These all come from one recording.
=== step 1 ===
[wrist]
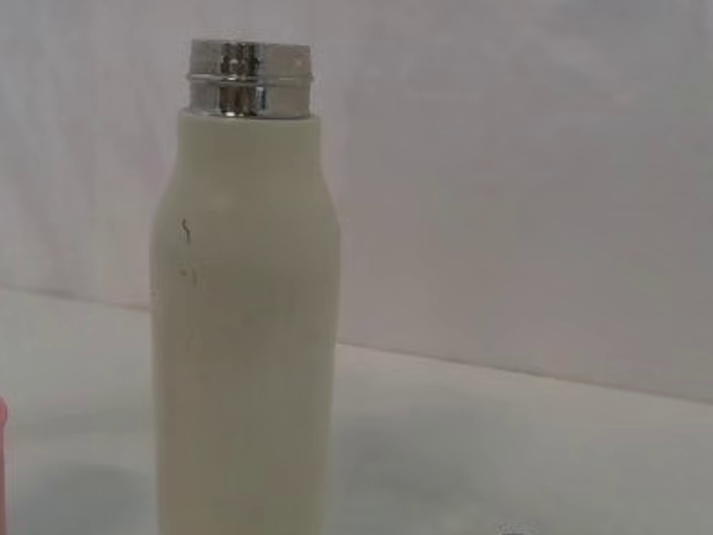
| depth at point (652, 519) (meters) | 0.375 |
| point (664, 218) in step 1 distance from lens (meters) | 0.487 |
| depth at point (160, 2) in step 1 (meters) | 0.520 |
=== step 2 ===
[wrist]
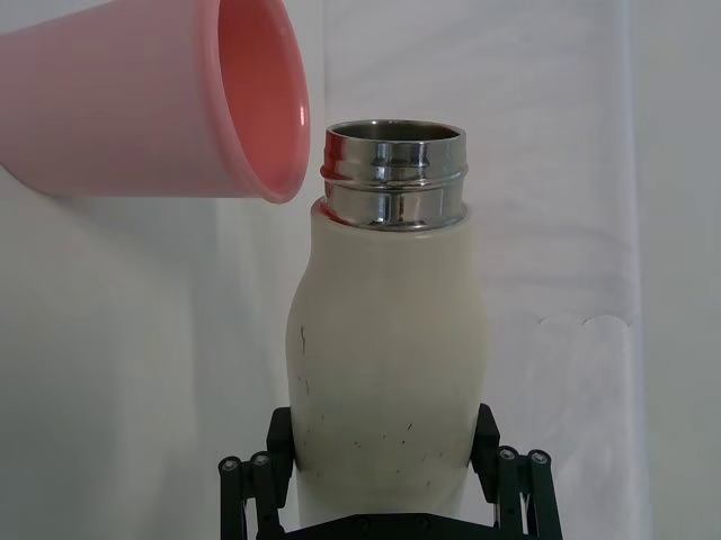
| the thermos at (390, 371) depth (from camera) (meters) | 0.122 |
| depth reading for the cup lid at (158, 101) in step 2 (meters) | 0.107 |
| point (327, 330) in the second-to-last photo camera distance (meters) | 0.247 |
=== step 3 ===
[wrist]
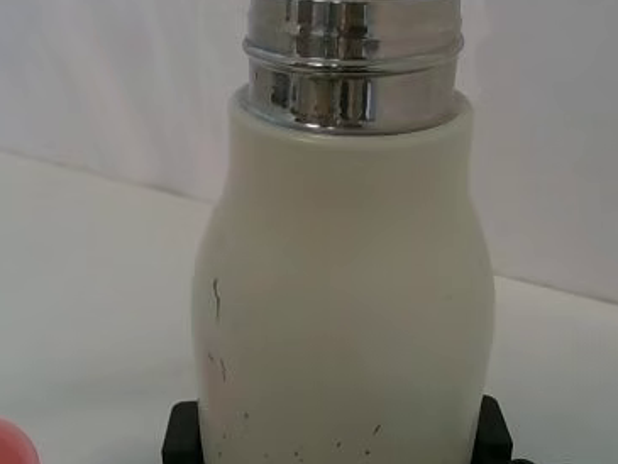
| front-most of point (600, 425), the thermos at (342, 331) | thermos at (342, 331) |
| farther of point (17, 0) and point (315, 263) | point (17, 0) |
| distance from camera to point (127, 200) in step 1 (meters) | 0.574 |
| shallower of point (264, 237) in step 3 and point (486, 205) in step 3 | point (264, 237) in step 3 |
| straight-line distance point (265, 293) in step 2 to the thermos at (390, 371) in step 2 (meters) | 0.204 |
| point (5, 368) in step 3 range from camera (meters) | 0.385 |
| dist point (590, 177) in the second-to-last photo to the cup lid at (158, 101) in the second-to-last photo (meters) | 0.399 |
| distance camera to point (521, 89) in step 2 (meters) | 0.422 |
